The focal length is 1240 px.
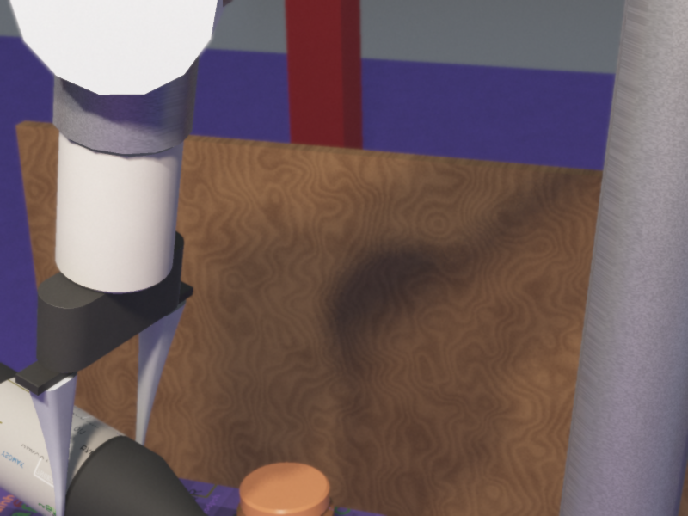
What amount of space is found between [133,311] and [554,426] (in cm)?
83.3

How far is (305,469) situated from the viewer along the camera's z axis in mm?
933

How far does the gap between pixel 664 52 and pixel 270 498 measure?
47.2cm

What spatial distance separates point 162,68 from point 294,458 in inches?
41.19

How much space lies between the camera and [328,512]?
910 mm

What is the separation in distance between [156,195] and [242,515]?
1.331 feet

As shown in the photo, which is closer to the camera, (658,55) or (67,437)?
(658,55)

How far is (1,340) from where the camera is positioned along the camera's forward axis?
3.015m

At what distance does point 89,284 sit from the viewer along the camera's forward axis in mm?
583

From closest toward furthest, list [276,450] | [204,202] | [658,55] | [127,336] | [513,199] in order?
[658,55] → [127,336] → [513,199] → [204,202] → [276,450]

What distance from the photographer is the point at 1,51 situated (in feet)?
19.134

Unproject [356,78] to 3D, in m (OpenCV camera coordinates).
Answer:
(0.036, -0.524, 3.630)

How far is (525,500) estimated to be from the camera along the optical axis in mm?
1411

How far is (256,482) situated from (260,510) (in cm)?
3.4

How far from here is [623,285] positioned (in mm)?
612

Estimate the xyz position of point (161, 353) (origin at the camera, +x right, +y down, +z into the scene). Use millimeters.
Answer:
(-99, 52, 672)

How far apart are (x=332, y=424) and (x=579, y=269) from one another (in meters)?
0.362

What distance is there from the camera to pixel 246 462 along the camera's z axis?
1524mm

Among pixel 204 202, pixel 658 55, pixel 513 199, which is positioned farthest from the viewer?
pixel 204 202

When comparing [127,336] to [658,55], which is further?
[127,336]

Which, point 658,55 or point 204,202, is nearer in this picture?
point 658,55

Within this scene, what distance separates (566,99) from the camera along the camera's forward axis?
4.864 metres

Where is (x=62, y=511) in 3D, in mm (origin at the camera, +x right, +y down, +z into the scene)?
(-149, 134, 659)
